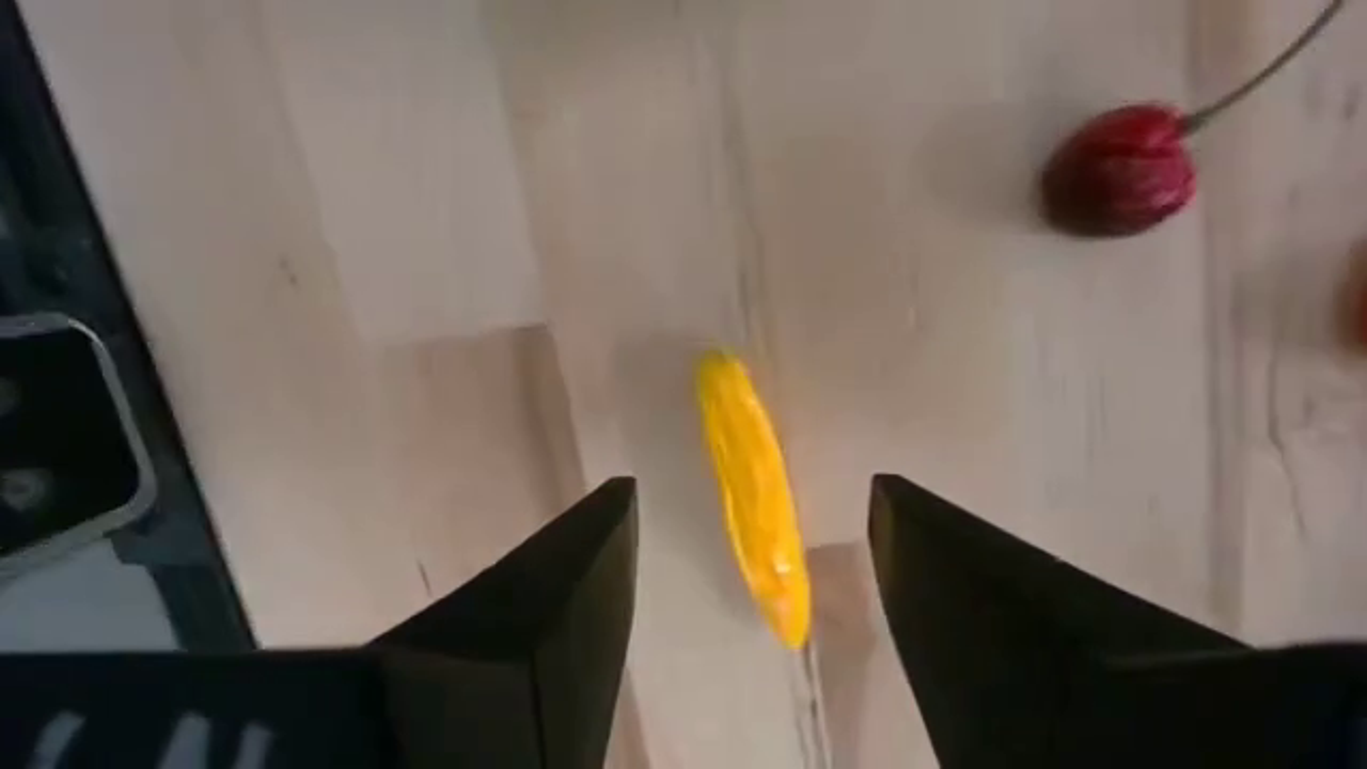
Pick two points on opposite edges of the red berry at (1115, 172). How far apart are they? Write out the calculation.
Real size ~ 2.0 cm
Edges: (1102, 114), (1129, 233)
Size in the image = sqrt((1129 - 1102)**2 + (233 - 114)**2) = 122 px
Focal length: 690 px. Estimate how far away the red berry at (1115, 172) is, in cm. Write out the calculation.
Distance = focal length * real size / size in the image = 690 * 2.0 / 122 = 11.3 cm
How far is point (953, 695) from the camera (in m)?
0.08
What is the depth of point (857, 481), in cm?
14.5
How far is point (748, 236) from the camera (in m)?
0.13
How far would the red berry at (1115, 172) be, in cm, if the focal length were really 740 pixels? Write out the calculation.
Distance = focal length * real size / size in the image = 740 * 2.0 / 122 = 12.1 cm
